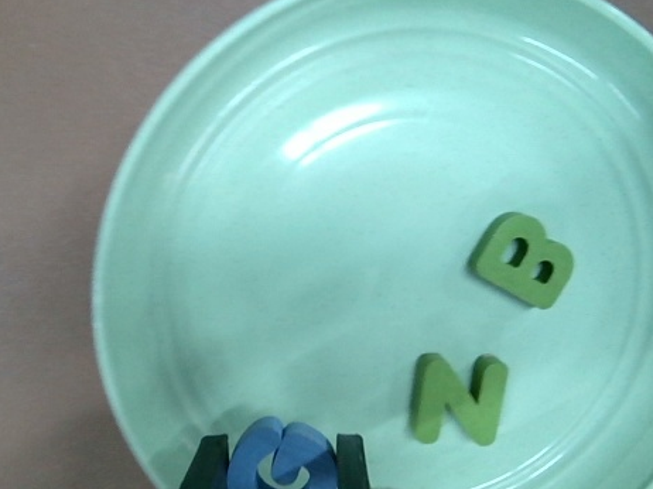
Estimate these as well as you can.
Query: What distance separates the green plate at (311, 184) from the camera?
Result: The distance between the lens and the green plate at (311, 184) is 176 millimetres.
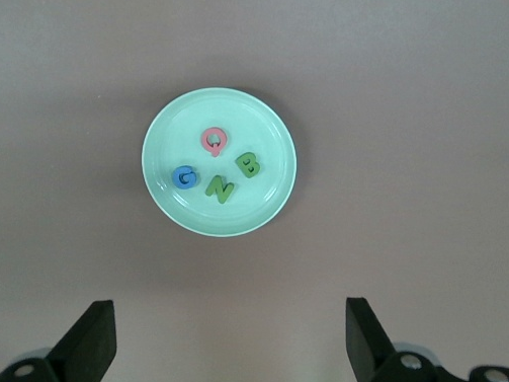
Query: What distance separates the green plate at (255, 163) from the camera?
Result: The distance between the lens and the green plate at (255, 163) is 515 millimetres.
